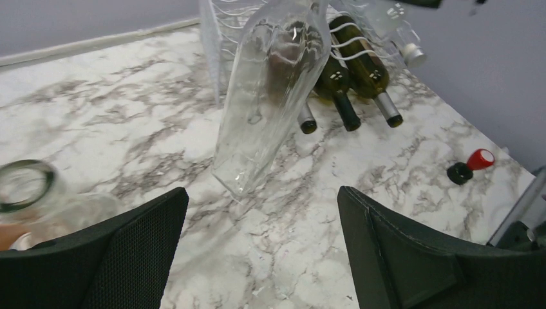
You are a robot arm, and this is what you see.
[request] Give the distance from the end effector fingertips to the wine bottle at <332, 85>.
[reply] roughly 42.4 cm
